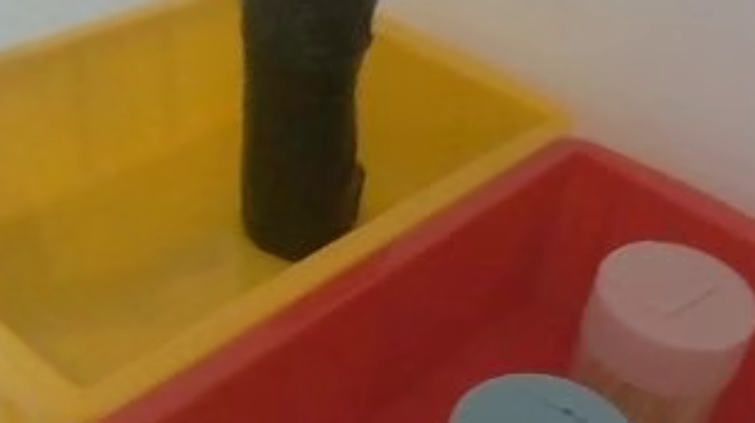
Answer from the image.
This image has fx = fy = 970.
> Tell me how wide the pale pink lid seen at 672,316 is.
Looks like 0.046 m.
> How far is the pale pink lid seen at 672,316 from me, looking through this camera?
It's 0.280 m away.
